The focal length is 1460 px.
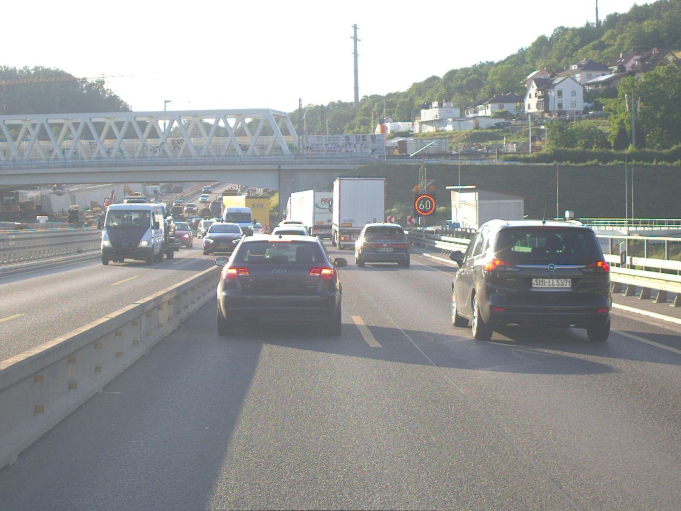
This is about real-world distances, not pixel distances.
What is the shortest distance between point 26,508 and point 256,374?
709 cm

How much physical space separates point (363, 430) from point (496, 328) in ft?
27.7

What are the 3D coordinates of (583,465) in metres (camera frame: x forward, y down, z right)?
(9.49, 1.35, 1.57)

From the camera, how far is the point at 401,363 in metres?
16.4

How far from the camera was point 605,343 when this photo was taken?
63.2 feet

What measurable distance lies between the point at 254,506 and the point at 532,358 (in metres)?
9.65

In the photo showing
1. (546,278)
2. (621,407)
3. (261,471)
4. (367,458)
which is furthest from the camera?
(546,278)

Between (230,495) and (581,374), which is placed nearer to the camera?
(230,495)

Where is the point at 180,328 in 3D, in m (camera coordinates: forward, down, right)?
(19.69, 0.99, -2.17)

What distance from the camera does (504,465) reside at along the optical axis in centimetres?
942

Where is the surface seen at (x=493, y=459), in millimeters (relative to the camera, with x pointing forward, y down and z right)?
(9739, 1349, 1023)

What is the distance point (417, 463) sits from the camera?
9.49 metres

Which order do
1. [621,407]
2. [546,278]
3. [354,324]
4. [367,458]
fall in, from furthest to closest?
1. [354,324]
2. [546,278]
3. [621,407]
4. [367,458]

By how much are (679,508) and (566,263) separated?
10.5 m

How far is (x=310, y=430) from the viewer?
10.9 m

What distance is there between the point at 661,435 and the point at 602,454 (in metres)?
1.12

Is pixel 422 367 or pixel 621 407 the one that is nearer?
pixel 621 407

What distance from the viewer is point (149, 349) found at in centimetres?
1628

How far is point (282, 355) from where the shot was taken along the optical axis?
56.8 ft

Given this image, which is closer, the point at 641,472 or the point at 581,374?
the point at 641,472

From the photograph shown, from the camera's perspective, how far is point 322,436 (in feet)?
34.9

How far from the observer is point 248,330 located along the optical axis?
19680 mm

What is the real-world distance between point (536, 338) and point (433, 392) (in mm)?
6858
